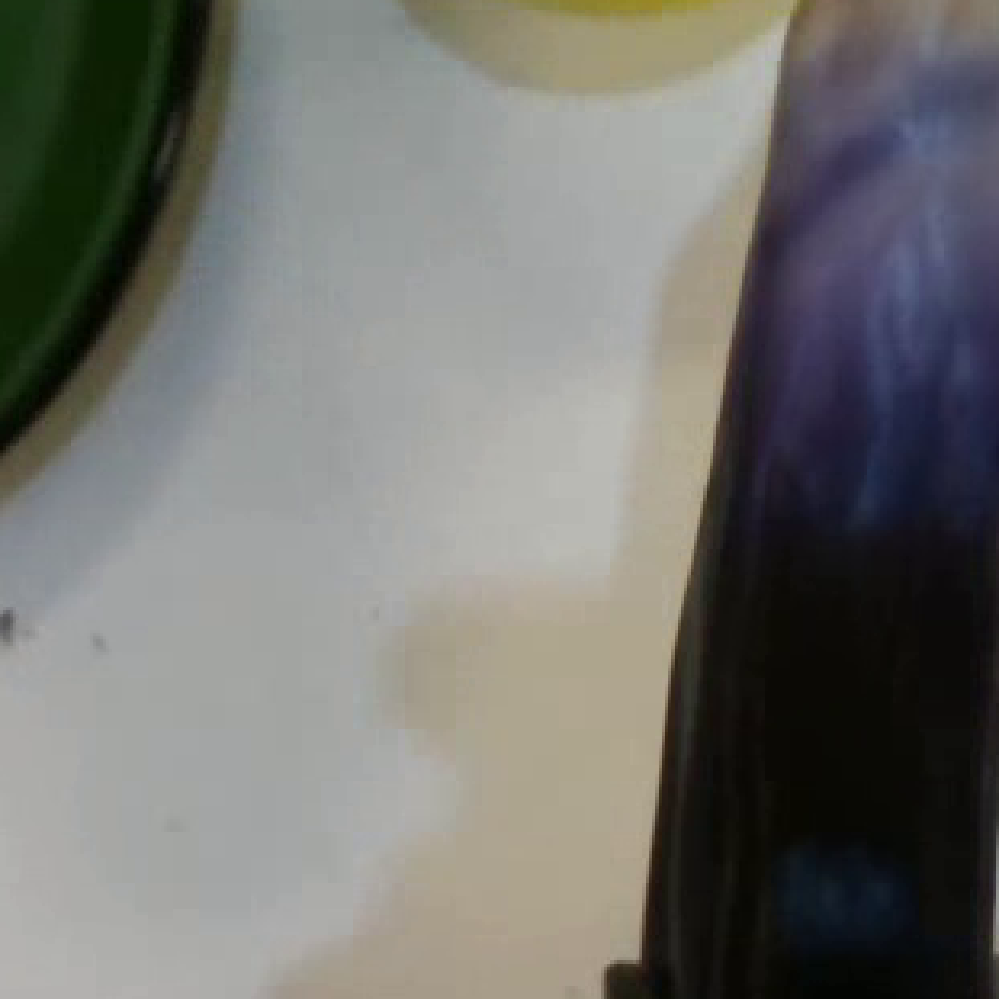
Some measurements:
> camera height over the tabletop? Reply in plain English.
The camera is at 33.0 cm.
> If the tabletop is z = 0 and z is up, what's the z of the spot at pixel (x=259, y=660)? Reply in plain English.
Its height is 0.0 cm.
